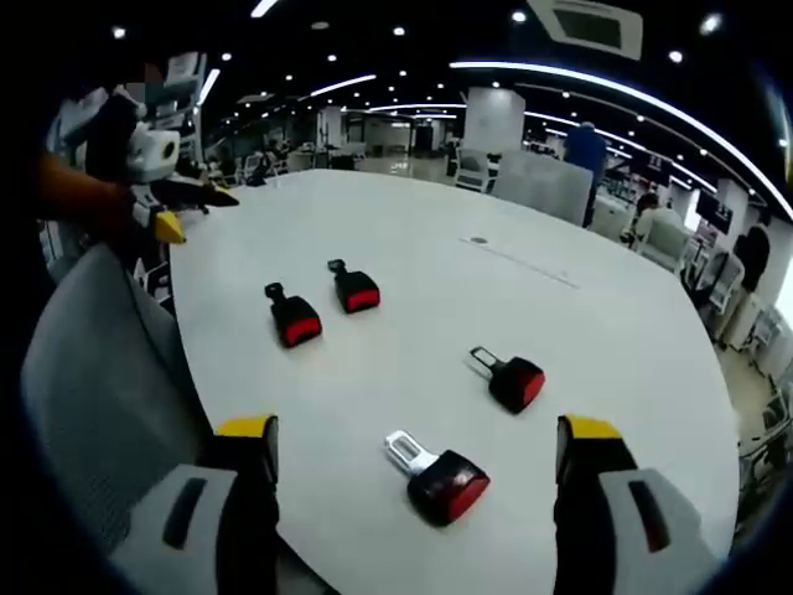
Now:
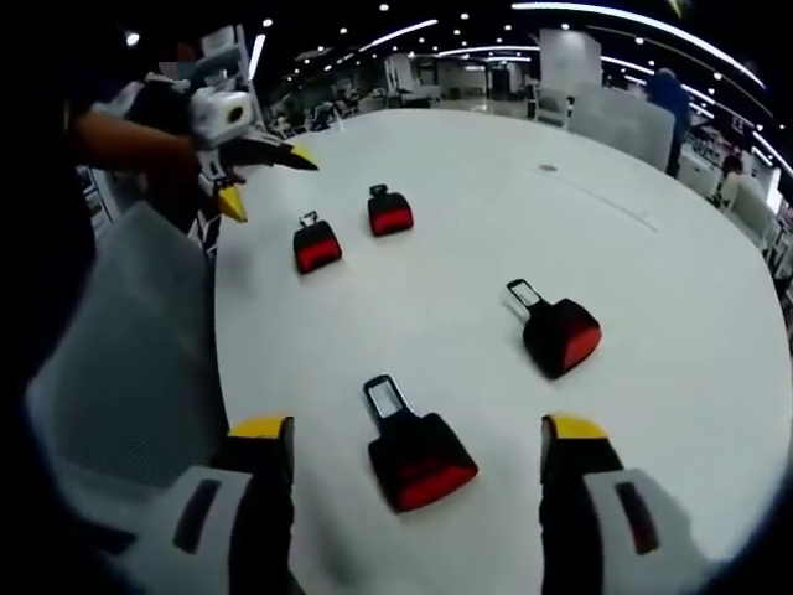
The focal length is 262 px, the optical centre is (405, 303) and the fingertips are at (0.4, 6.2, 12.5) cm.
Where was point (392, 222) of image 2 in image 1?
[362, 301]
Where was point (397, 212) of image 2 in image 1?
[366, 292]
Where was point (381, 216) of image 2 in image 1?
[352, 295]
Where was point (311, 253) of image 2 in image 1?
[296, 329]
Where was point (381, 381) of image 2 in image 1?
[397, 435]
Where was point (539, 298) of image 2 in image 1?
[495, 358]
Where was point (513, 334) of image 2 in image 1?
[480, 387]
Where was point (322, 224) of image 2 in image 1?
[298, 300]
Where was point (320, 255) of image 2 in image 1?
[304, 332]
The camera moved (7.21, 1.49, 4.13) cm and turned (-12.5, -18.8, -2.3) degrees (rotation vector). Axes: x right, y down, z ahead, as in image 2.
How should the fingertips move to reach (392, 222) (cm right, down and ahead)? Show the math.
Match in image 1: (362, 301)
Lens distortion: small
Corrected for the turn = (362, 301) rotated by (12.5, 18.8, 2.3) degrees = (450, 242)
Shift in x = 450 - 392 = 58 px
Pixels from centre = 450 - 405 = 45 px
Depth = (focal length * move right - pixels from centre * move ahead) / shift = (262 * 7.21 - 45 * 4.13) / 58 = (1889.02 - 185.85) / 58 = 1703.17 / 58 = 29.4 cm
Right of the camera: about -1.6 cm
Down from the camera: about -9.4 cm
From the fingertips = (right, down, depth) - fingertips = (-1.6, -9.4, 29.4) - (0.4, 6.2, 12.5) = (-2.0, -15.6, 16.9) cm
Would closing now pinch that exact spot? no
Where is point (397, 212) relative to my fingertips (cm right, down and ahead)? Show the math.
Match in image 1: (366, 292)
Lens distortion: small
Corrected for the turn = (366, 292) rotated by (12.5, 18.8, 2.3) degrees = (455, 233)
Shift in x = 455 - 397 = 58 px
Pixels from centre = 455 - 405 = 50 px
Depth = (focal length * move right - pixels from centre * move ahead) / shift = (262 * 7.21 - 50 * 4.13) / 58 = (1889.02 - 206.5) / 58 = 1682.52 / 58 = 29.0 cm
Right of the camera: about -1.0 cm
Down from the camera: about -10.5 cm
From the fingertips = (right, down, depth) - fingertips = (-1.0, -10.5, 29.0) - (0.4, 6.2, 12.5) = (-1.4, -16.7, 16.5) cm
Would closing now pinch that exact spot? no
